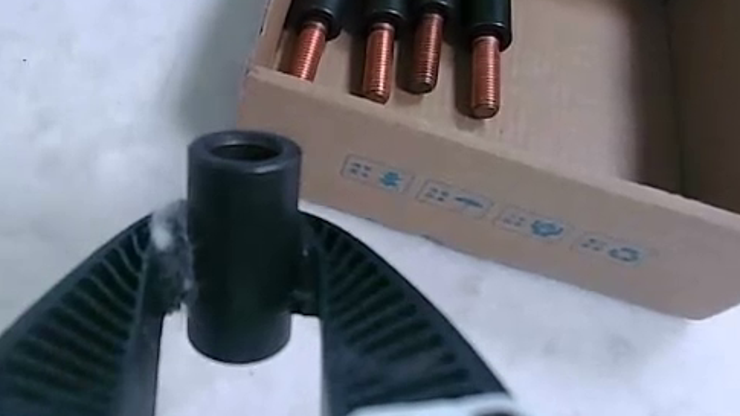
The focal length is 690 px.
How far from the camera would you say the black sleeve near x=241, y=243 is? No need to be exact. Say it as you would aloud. one hundred sixteen millimetres
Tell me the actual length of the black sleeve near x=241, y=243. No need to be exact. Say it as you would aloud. forty-two millimetres
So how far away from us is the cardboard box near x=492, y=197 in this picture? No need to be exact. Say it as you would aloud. one hundred seventy-seven millimetres
